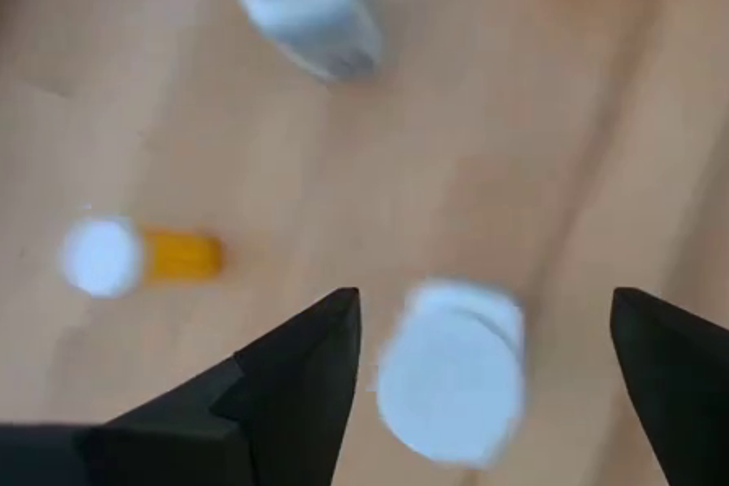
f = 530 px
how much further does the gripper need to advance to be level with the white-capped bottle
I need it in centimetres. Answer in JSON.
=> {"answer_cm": 2.2}
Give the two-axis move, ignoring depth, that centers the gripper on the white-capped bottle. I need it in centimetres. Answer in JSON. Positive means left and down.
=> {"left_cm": 0.6, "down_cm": 3.1}
